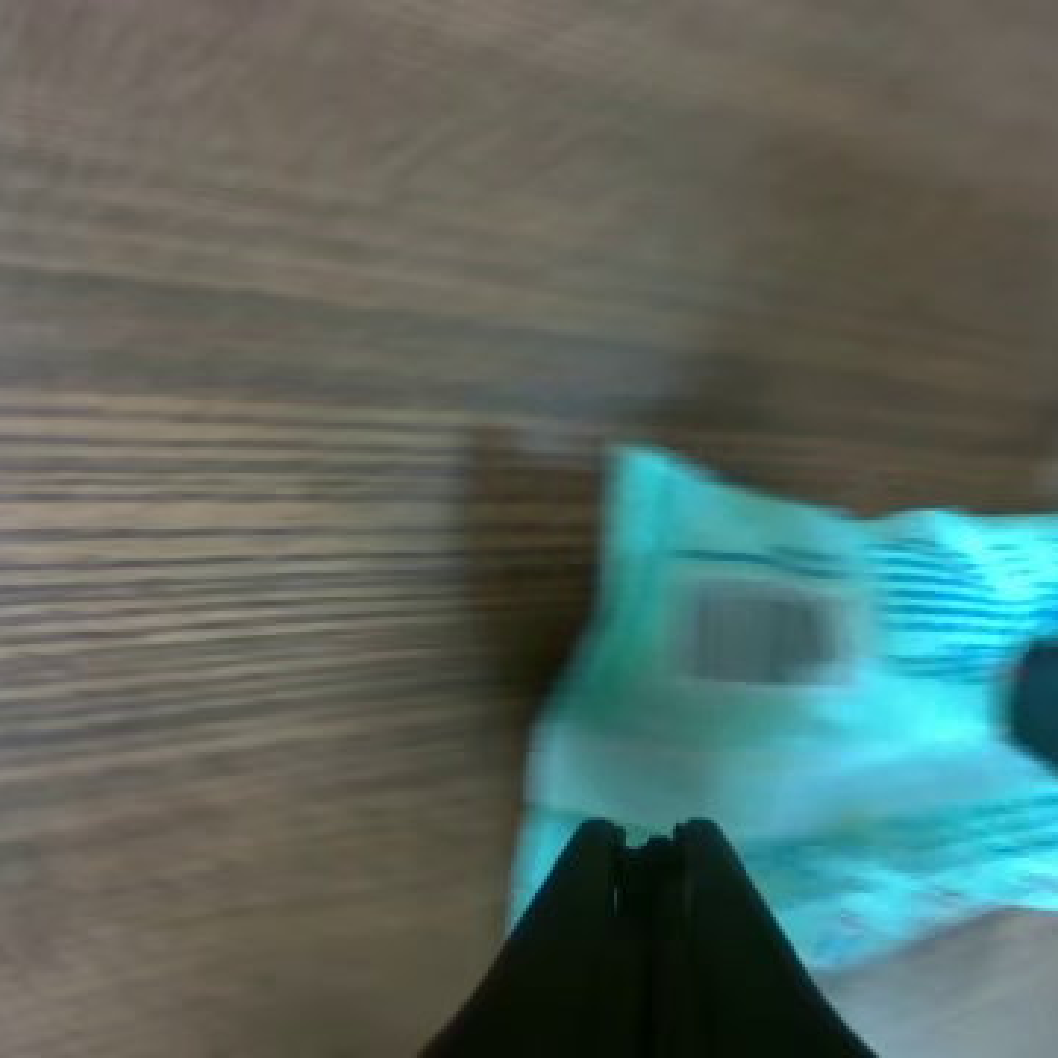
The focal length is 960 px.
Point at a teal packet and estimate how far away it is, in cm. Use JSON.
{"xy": [844, 662], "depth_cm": 15.3}
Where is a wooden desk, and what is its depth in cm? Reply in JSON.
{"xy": [98, 442], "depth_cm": 10.5}
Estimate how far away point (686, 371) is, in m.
0.151
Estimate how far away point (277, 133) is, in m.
0.116
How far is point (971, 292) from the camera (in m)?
0.191
